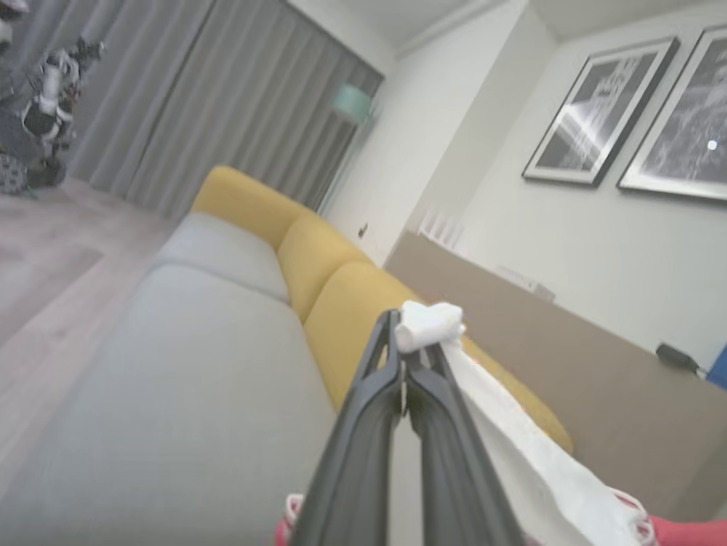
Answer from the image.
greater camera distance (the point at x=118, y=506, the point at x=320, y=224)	The point at x=320, y=224
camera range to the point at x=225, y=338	1.04 m
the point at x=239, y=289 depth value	1.46 m
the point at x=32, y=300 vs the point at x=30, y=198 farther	The point at x=30, y=198
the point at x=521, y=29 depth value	1.83 m
